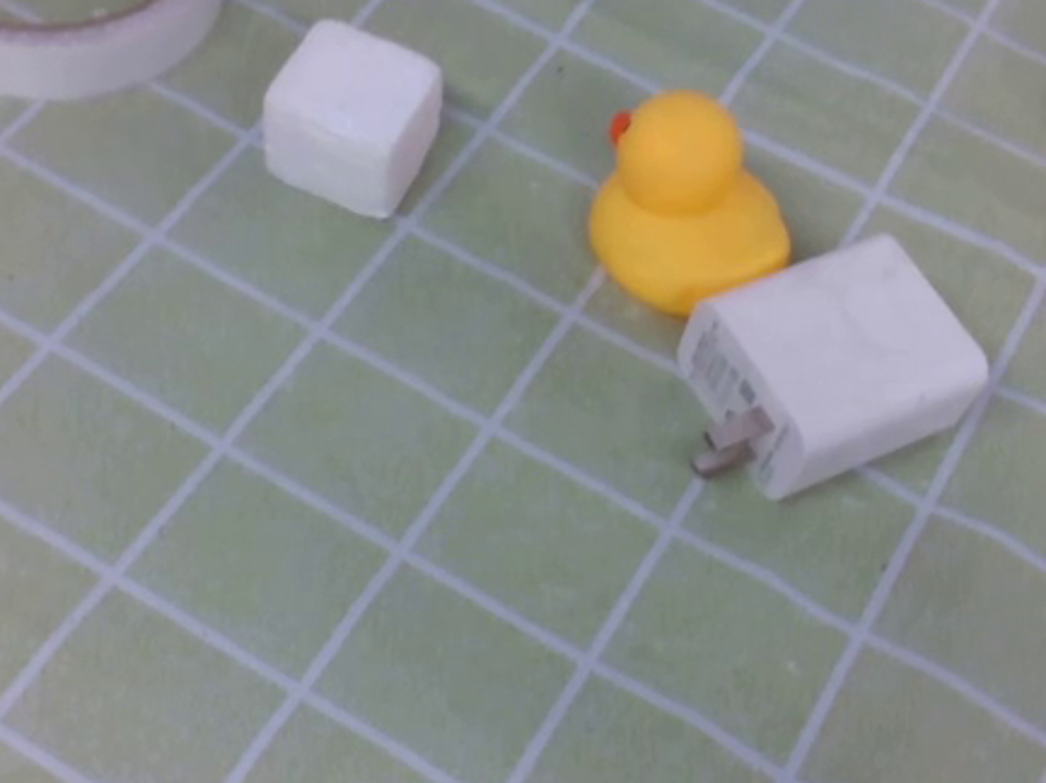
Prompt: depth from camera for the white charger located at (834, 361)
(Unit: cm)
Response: about 34.3 cm

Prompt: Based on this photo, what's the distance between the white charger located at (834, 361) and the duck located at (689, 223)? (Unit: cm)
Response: about 5.2 cm

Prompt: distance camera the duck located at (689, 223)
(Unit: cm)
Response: about 36.5 cm

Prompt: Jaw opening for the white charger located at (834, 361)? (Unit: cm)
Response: about 6.1 cm

